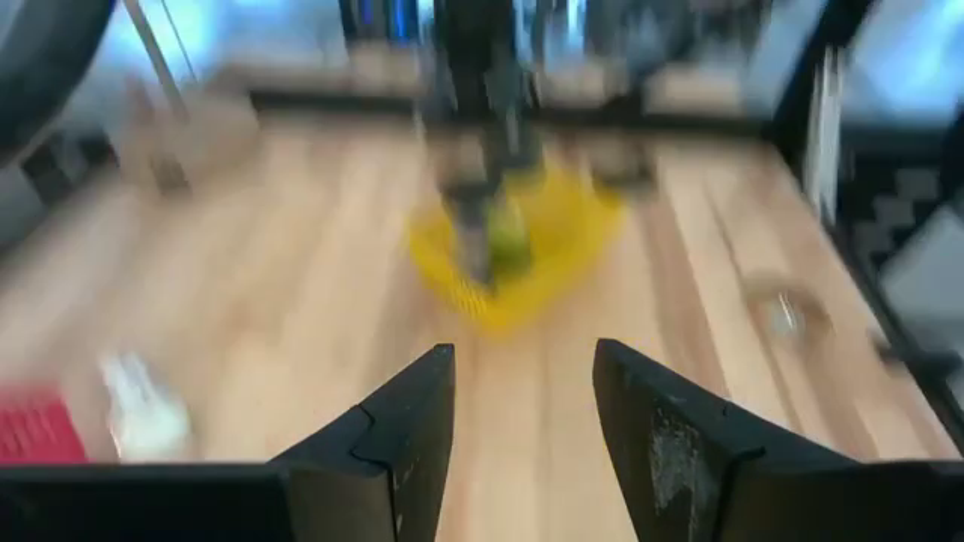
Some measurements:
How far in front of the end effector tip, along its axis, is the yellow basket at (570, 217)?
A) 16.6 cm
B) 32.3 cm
B) 32.3 cm

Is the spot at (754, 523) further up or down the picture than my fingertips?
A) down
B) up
A) down

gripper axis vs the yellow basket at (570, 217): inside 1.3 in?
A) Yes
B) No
B) No

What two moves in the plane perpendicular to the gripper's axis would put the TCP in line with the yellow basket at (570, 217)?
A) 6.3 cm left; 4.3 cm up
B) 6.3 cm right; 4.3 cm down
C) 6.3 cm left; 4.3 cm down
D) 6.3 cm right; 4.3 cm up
B) 6.3 cm right; 4.3 cm down

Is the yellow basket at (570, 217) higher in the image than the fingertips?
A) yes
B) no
A) yes

